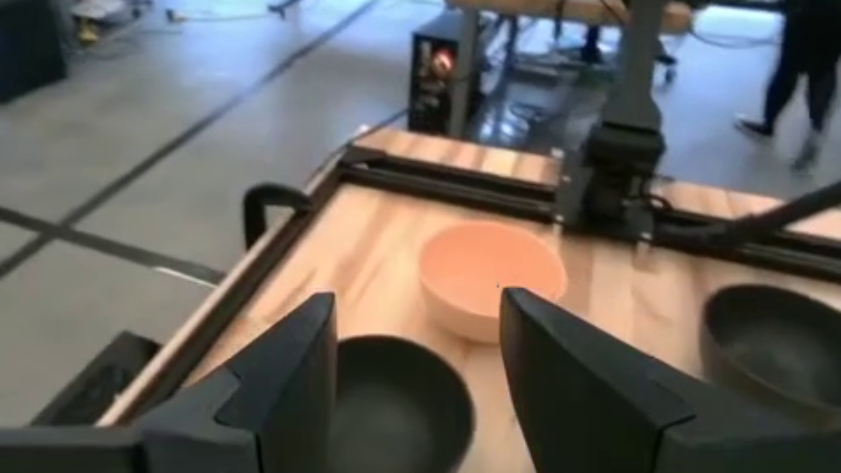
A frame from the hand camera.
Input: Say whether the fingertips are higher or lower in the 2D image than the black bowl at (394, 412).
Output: higher
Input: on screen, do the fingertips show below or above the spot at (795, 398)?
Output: above
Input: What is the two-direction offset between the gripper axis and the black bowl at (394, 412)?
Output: 1.5 centimetres right, 27.2 centimetres down
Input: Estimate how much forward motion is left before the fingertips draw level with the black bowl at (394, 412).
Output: approx. 30.9 centimetres
